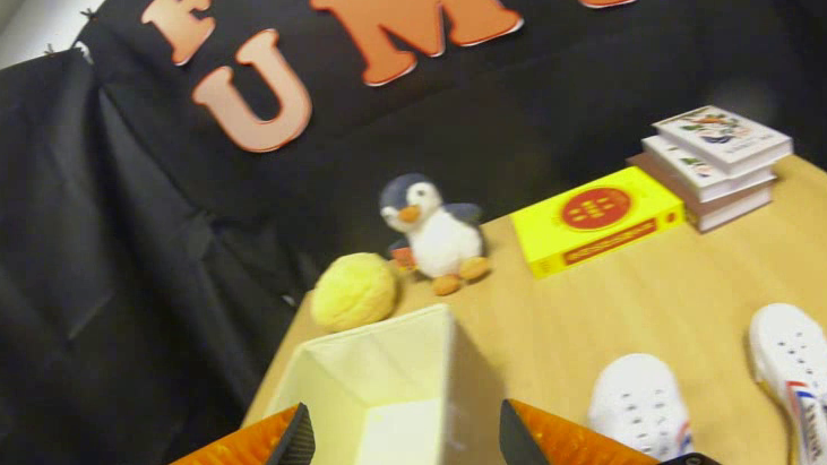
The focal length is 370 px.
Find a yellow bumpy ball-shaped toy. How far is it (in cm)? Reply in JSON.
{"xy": [355, 295], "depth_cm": 62.0}
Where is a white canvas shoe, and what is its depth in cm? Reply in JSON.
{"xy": [637, 405], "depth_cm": 24.6}
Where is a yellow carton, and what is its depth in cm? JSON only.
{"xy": [621, 207], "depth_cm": 51.7}
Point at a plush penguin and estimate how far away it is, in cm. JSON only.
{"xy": [440, 227], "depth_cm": 60.4}
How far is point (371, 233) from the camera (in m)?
0.987
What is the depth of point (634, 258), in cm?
46.8
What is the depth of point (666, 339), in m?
0.327
